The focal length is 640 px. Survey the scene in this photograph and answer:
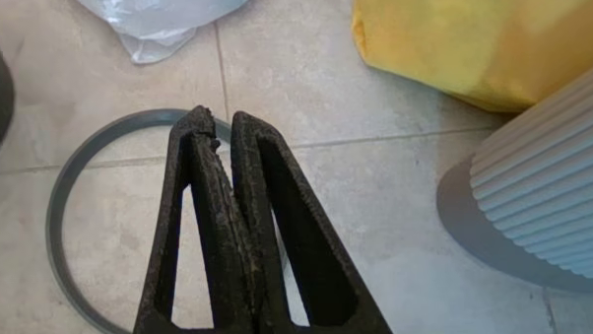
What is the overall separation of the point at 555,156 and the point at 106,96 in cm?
42.7

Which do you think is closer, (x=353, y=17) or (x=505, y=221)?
(x=505, y=221)

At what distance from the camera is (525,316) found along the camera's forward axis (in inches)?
27.13

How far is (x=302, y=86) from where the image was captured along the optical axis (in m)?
0.69

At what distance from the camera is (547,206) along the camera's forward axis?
526 millimetres

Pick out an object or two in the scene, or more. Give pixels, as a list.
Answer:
- hoop [54,233]

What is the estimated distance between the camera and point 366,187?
2.237 feet

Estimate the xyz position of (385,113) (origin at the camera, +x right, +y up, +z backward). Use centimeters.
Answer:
(9.1, 5.8, -70.4)

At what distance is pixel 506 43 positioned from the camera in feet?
1.87

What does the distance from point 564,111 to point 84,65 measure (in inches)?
18.10

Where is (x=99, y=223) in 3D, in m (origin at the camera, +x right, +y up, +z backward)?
(-0.203, -0.058, -0.624)

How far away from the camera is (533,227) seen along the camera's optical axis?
561 mm

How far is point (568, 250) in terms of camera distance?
0.57 metres

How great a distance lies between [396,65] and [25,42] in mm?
400

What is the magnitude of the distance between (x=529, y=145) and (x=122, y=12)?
0.40 m

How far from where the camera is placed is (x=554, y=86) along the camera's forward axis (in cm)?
56.5
